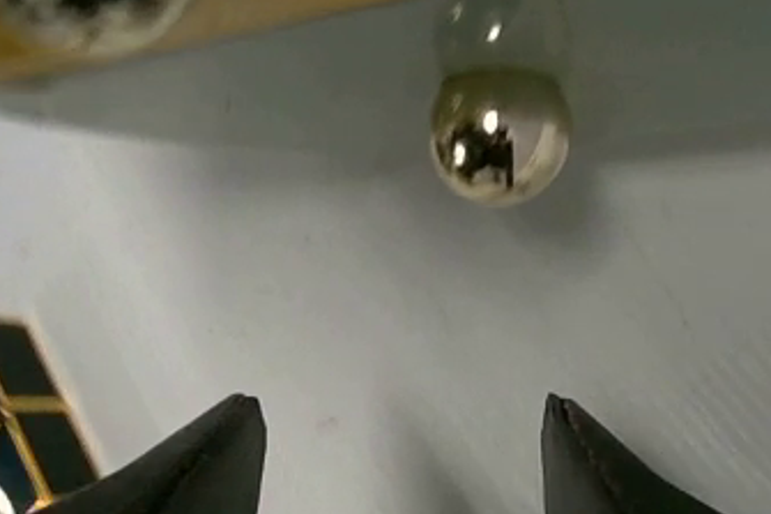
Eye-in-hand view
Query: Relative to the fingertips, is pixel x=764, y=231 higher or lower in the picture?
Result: Higher
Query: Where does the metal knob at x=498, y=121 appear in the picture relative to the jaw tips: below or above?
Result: Above
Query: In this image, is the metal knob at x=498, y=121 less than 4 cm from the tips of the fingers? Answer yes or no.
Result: No
